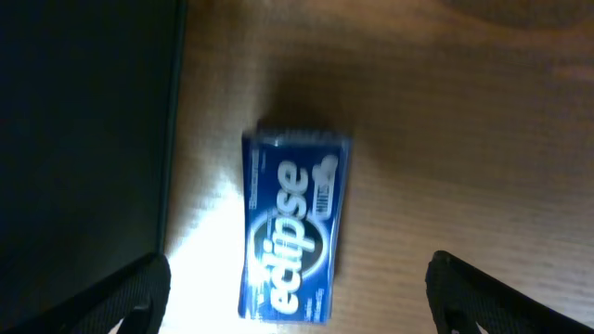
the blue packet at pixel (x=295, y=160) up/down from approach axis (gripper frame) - up by 2.9 centimetres
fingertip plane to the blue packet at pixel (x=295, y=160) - 2.3 centimetres
